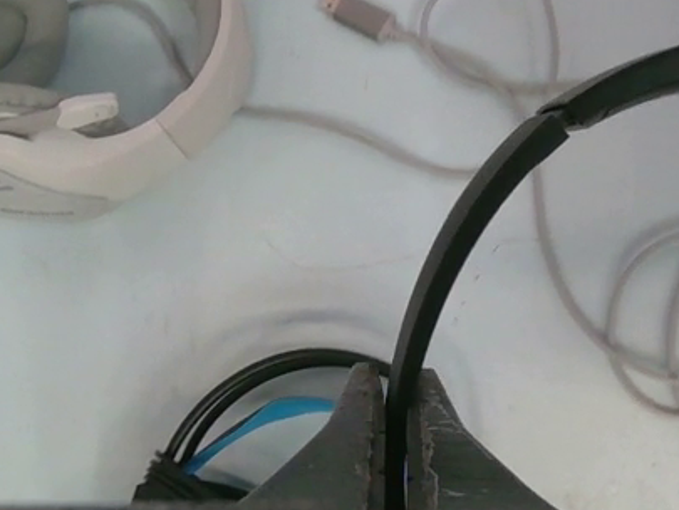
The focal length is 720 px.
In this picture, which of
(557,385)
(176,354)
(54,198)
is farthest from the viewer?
(176,354)

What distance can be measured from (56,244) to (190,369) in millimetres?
124

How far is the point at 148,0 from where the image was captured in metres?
0.488

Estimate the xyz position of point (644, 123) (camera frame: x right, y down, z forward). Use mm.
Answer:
(168, -73, 387)

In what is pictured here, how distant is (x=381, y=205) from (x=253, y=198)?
3.10 inches

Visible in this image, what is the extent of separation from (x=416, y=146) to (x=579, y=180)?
0.310ft

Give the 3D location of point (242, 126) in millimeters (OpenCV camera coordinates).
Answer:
(-58, -78, 453)

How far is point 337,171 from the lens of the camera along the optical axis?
0.431 metres

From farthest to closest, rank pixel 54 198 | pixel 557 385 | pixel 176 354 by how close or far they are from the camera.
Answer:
1. pixel 176 354
2. pixel 54 198
3. pixel 557 385

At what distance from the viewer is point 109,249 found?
464mm

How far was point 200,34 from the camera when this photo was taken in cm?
42.8

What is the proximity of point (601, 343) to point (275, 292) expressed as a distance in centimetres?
18.7

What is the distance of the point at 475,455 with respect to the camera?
0.096 m

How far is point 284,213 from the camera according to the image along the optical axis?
0.436 metres

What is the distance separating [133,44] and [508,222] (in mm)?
268

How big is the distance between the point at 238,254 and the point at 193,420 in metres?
0.107

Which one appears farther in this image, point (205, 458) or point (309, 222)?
point (309, 222)

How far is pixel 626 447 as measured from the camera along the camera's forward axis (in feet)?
1.180

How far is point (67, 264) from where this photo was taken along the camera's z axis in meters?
0.471

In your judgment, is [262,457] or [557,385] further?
[262,457]

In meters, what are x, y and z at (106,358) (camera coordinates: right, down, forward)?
(-0.141, 0.063, 0.452)

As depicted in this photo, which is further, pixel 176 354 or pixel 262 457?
pixel 176 354

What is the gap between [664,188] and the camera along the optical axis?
0.377m
